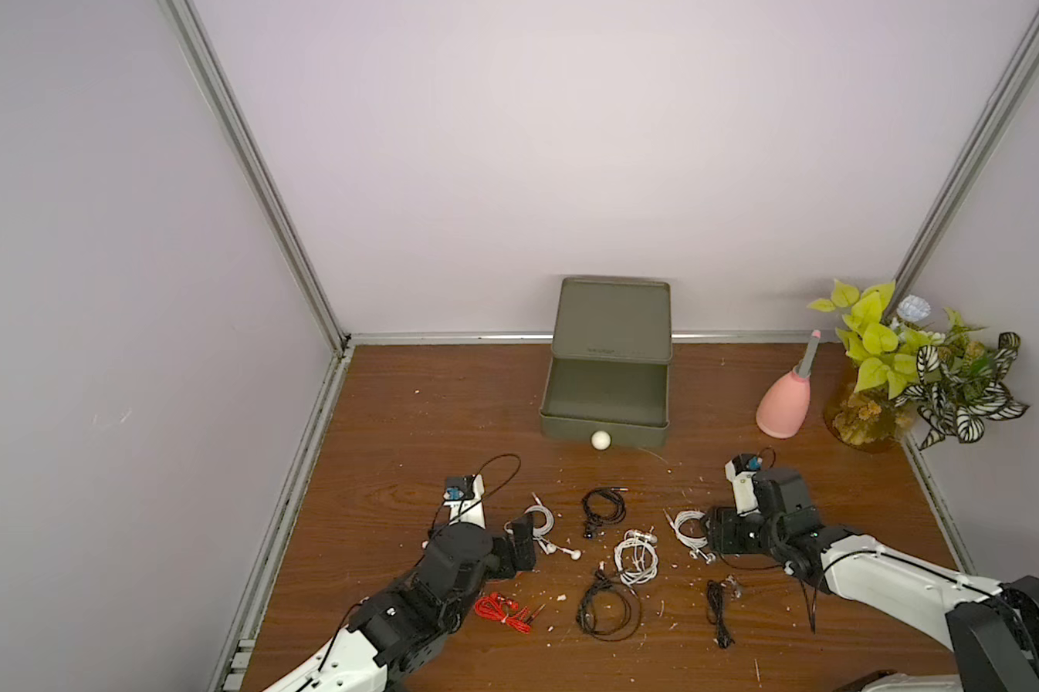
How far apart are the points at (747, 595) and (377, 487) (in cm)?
65.9
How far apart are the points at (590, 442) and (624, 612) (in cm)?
26.3
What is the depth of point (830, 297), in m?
0.972
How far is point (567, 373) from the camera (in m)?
0.980
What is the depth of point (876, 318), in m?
0.927
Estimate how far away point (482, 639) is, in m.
0.836
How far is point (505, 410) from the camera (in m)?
1.116
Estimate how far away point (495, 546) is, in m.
0.716
